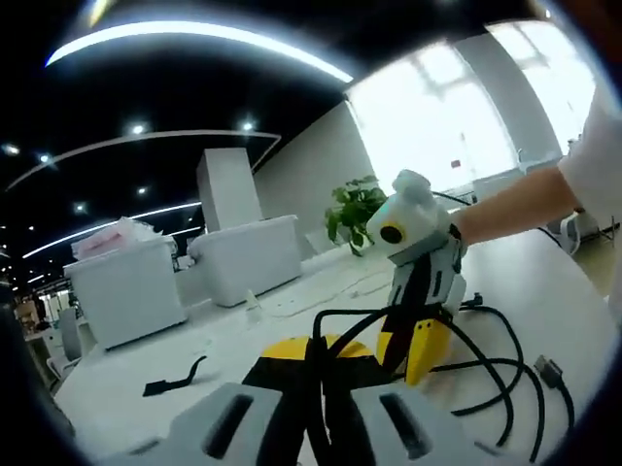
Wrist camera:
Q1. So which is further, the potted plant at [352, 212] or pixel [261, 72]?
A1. pixel [261, 72]

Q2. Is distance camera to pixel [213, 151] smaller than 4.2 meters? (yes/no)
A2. yes

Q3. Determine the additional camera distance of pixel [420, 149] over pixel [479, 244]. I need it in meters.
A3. 1.57 meters

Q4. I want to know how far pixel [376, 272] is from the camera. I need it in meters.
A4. 0.52 meters

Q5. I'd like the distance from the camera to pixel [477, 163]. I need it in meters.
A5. 1.56 meters

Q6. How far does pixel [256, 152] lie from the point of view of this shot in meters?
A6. 3.66 meters

